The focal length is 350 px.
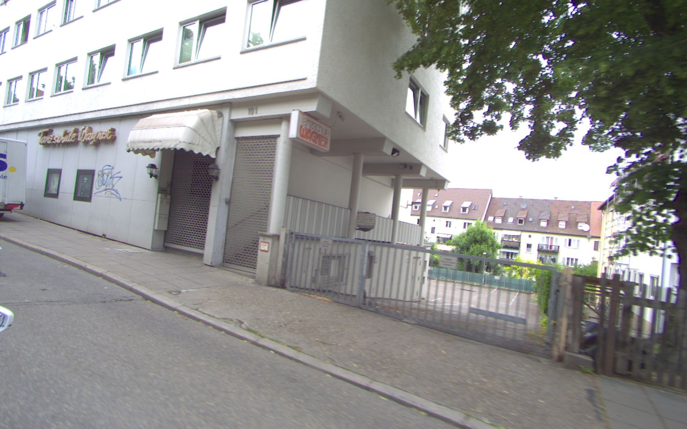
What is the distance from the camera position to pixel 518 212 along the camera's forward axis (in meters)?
63.2

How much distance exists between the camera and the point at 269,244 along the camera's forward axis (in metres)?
7.85

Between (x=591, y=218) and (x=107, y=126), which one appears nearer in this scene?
(x=107, y=126)

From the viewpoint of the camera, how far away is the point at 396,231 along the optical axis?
13.9 meters

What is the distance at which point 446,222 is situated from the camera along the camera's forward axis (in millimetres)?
69101

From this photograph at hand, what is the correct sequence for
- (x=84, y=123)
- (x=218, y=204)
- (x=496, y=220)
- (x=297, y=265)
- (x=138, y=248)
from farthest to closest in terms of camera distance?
(x=496, y=220), (x=84, y=123), (x=138, y=248), (x=218, y=204), (x=297, y=265)

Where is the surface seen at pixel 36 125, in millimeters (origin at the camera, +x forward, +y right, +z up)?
(14683, -12835, 3960)

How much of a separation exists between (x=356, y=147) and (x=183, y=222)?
5.77 metres

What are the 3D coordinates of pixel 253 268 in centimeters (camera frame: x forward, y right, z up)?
(851, -220, -103)

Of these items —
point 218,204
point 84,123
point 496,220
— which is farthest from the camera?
point 496,220

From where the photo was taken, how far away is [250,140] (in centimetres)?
926

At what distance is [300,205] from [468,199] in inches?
2514

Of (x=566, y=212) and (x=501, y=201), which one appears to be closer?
(x=566, y=212)

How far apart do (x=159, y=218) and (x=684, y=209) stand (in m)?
11.7

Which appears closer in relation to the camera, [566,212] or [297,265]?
[297,265]

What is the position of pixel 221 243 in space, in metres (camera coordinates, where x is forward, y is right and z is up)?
(8.95, -3.14, -0.48)

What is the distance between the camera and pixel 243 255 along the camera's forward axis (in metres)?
8.72

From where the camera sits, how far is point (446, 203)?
6805cm

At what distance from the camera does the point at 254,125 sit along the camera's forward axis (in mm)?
8722

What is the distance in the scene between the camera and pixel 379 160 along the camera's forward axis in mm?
13504

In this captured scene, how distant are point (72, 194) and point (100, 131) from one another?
8.70 ft

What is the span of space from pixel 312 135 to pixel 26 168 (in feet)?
37.8

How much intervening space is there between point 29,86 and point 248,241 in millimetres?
14567
